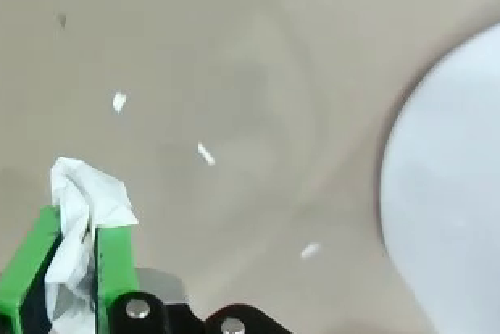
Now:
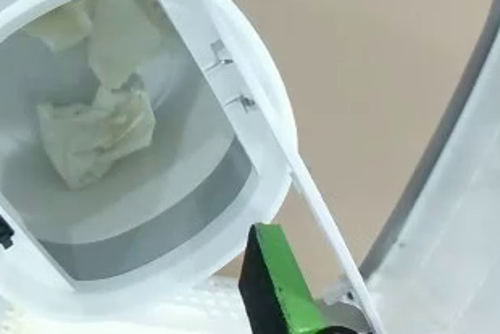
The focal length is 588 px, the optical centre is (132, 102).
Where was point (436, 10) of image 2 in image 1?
out of view
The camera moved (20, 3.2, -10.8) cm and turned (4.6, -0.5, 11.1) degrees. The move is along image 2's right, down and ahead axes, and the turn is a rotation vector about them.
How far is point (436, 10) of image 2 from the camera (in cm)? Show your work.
Match in image 1: out of view, so can't triangulate
Estimated depth ≈ 37.1 cm
